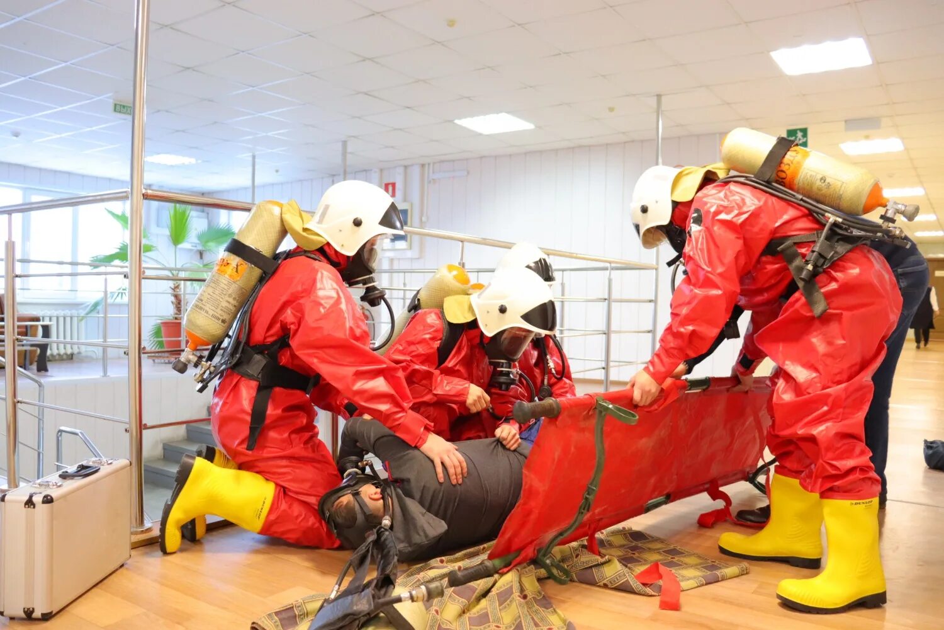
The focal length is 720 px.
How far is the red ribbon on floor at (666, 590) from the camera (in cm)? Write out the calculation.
Endpoints: (646, 567), (680, 609)
True size: about 14.2 cm
Size in the image = sqrt((680 - 646)^2 + (609 - 567)^2) = 54 px
Distance from the camera = focal length * true size / size in the image = 720 * 14.2 / 54 = 189.3 cm
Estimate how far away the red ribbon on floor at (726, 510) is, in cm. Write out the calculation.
Endpoints: (711, 482), (762, 526)
True size: about 23.9 cm
Size in the image = sqrt((762 - 711)^2 + (526 - 482)^2) = 67 px
Distance from the camera = focal length * true size / size in the image = 720 * 23.9 / 67 = 256.8 cm
